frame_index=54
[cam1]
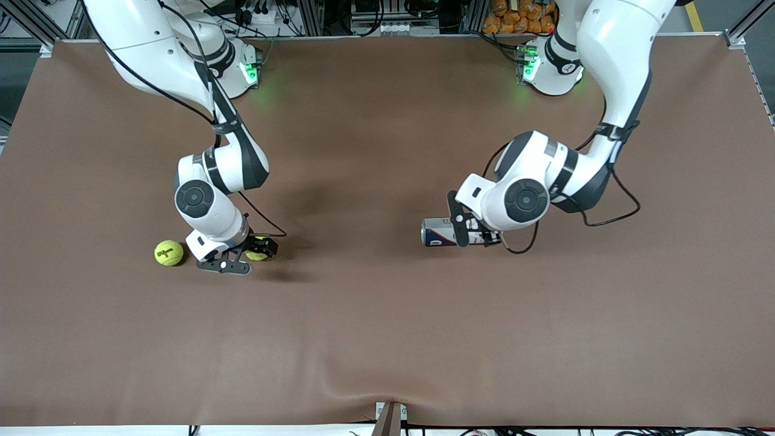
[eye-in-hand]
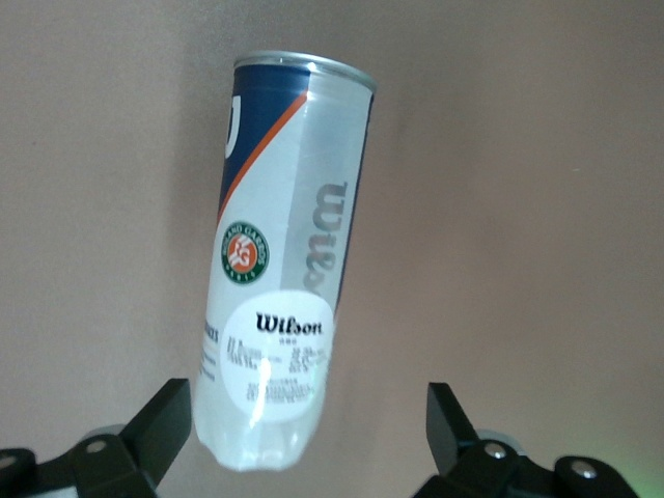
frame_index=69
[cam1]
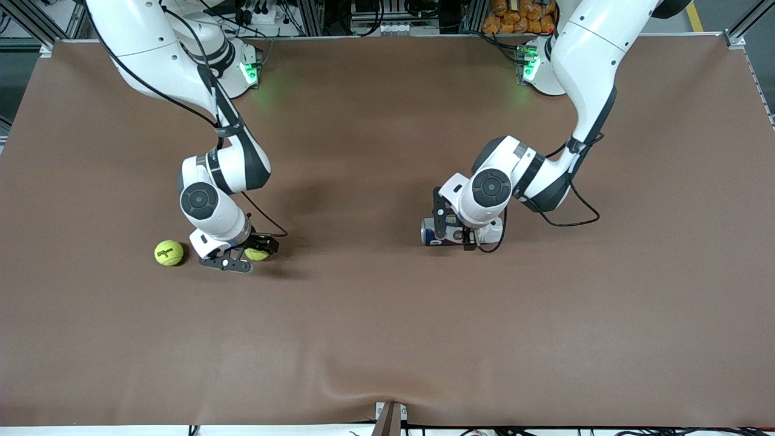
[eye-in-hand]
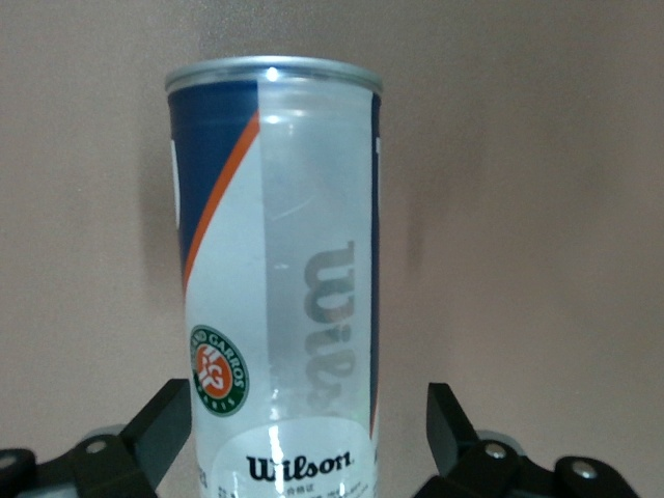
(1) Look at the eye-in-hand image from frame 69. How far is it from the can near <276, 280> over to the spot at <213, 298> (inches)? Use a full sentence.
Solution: The distance of the can near <276, 280> from the spot at <213, 298> is about 0.9 in.
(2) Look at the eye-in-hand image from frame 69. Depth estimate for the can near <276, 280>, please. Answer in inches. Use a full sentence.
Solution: The distance from the camera to the can near <276, 280> is 4.7 in.
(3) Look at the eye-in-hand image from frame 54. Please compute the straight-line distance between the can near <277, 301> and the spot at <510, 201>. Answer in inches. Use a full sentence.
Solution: The distance from the can near <277, 301> to the spot at <510, 201> is 8.0 in.
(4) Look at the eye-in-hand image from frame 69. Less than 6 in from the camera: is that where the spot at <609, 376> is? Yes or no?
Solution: no
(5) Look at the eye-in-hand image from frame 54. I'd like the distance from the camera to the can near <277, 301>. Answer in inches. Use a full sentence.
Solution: The range from the camera to the can near <277, 301> is 7.6 in.
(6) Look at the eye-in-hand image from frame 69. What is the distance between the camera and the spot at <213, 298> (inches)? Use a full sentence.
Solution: The spot at <213, 298> sits 4.9 in from the camera.
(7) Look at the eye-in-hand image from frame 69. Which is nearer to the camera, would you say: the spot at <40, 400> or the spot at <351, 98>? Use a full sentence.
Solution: Comparing how far the spot at <40, 400> and the spot at <351, 98> are from the camera, the nearer is the spot at <351, 98>.
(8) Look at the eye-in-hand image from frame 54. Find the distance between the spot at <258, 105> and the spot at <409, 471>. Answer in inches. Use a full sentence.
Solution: The distance from the spot at <258, 105> to the spot at <409, 471> is 11.7 in.
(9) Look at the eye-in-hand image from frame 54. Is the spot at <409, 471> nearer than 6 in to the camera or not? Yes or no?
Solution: no
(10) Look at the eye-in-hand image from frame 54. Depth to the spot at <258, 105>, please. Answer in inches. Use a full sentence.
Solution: The spot at <258, 105> has a depth from the camera of 7.2 in.
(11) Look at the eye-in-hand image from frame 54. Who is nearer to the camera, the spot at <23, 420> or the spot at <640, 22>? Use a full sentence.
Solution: Between the spot at <23, 420> and the spot at <640, 22>, the lens is nearest to the spot at <23, 420>.
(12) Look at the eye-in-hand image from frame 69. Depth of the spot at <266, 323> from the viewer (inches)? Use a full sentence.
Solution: The spot at <266, 323> is at a depth of 4.8 in.
